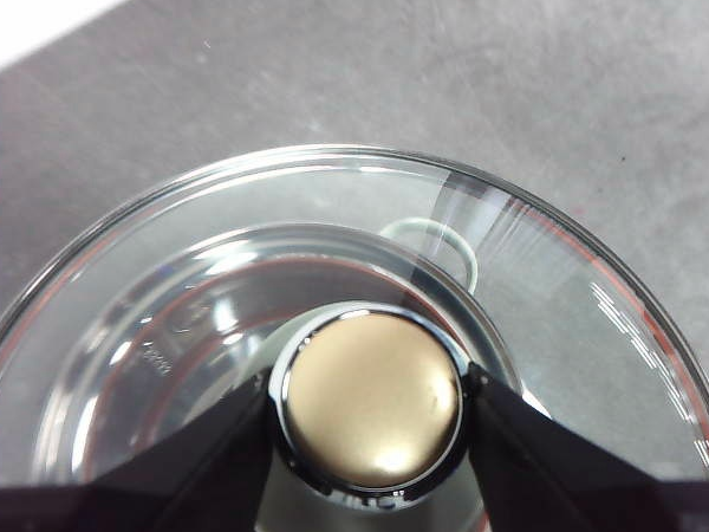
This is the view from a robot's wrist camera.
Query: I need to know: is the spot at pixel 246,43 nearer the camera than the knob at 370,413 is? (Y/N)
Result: N
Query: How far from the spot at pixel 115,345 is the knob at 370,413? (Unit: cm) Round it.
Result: 13 centimeters
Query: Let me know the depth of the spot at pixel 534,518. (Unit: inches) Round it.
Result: 3 inches
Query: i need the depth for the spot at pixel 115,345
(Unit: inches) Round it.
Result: 8 inches
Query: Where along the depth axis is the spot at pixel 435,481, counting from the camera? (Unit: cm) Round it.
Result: 10 centimeters
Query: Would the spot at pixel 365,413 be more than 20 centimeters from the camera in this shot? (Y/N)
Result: N
